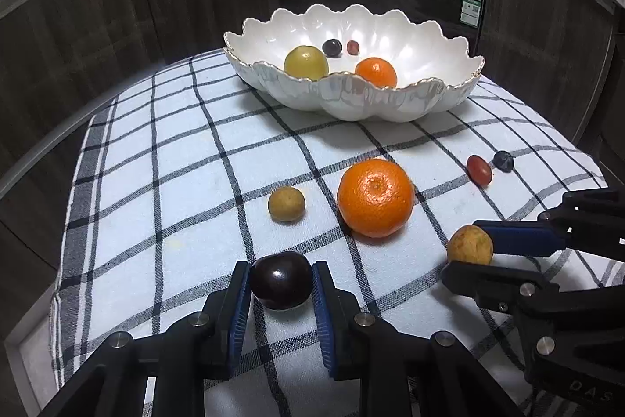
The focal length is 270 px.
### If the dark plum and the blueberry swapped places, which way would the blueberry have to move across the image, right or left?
left

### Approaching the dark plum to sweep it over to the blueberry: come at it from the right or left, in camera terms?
left

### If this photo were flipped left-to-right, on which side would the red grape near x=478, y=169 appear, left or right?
left

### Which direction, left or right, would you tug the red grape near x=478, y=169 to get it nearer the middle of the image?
left

